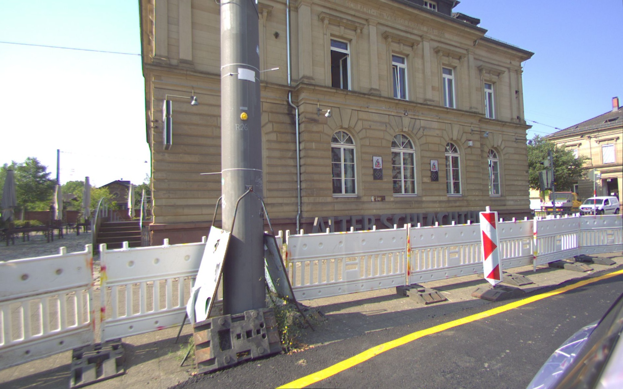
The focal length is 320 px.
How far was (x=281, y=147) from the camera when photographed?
12.5 m

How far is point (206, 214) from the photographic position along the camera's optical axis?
36.5 ft

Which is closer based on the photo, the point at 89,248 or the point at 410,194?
the point at 89,248

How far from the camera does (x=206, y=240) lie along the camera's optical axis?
1086 cm

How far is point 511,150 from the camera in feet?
62.4

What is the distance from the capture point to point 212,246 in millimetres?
10879

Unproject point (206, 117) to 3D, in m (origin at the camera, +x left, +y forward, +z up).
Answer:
(3.51, 11.25, 2.46)

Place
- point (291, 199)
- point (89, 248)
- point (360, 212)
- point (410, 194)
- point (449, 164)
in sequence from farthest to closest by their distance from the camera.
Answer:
point (449, 164)
point (410, 194)
point (360, 212)
point (291, 199)
point (89, 248)

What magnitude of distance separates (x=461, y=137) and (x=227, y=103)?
51.5ft

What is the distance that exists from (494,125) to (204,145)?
52.5 ft

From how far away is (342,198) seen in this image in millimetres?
13013

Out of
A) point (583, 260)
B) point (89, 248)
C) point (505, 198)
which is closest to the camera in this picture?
point (583, 260)

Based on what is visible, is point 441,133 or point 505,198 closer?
point 441,133

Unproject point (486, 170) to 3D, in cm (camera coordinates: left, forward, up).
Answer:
(-992, 1787, 105)

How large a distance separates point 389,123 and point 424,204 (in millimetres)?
3988

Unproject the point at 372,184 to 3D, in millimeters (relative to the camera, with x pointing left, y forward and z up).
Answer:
(-2748, 13677, 251)

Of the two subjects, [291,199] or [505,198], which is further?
[505,198]

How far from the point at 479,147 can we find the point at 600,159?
3362 centimetres

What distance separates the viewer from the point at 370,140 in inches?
543

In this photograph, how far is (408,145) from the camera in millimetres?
15831

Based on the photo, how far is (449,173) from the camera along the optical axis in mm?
16974

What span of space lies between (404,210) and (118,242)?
1119cm

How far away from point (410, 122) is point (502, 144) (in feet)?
24.8
